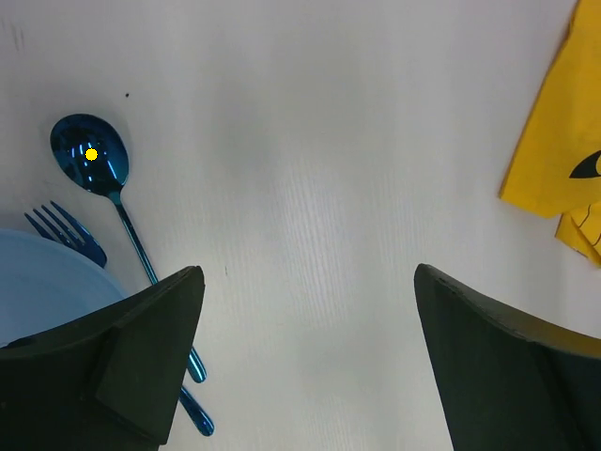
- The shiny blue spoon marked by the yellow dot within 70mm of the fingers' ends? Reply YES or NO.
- NO
